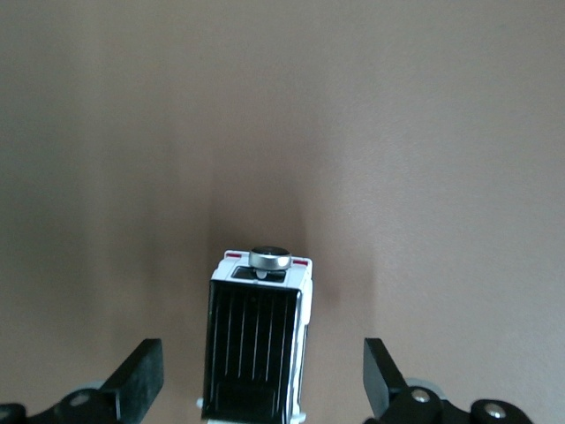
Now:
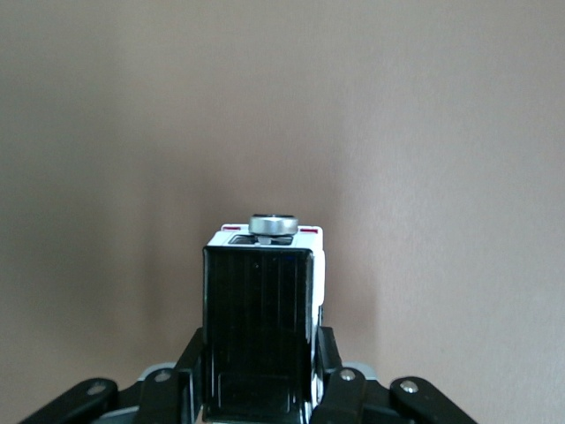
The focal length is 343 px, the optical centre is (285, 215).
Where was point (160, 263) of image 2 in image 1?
[183, 306]
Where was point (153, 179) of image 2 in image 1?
[175, 236]
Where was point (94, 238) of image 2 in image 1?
[125, 285]
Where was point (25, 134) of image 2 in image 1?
[59, 195]
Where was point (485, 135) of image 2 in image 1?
[458, 202]
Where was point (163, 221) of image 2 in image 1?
[185, 271]
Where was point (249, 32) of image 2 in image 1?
[257, 108]
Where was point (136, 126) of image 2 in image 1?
[158, 190]
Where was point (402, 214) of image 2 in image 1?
[388, 266]
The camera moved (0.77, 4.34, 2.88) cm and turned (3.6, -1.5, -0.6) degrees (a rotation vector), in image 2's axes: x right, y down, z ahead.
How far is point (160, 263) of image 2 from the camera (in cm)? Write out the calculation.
Match in image 1: (183, 306)
Lens distortion: small
Corrected for the turn = (183, 306) rotated by (-3.6, 1.5, 0.6) degrees = (190, 328)
Shift in y = 328 − 263 = 65 px
Pixels from centre = 328 − 215 = 113 px
Depth = (focal length × move down − pixels from centre × move ahead) ÷ shift = (343 × 4.34 − 113 × 2.88) ÷ 65 = (1488.62 − 325.44) ÷ 65 = 1163.18 ÷ 65 = 17.9 cm
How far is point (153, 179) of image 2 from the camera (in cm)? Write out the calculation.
Match in image 1: (175, 236)
Lens distortion: small
Corrected for the turn = (175, 236) rotated by (-3.6, 1.5, 0.6) degrees = (184, 256)
Shift in y = 256 − 179 = 77 px
Pixels from centre = 256 − 215 = 41 px
Depth = (focal length × move down − pixels from centre × move ahead) ÷ shift = (343 × 4.34 − 41 × 2.88) ÷ 77 = (1488.62 − 118.08) ÷ 77 = 1370.54 ÷ 77 = 17.8 cm
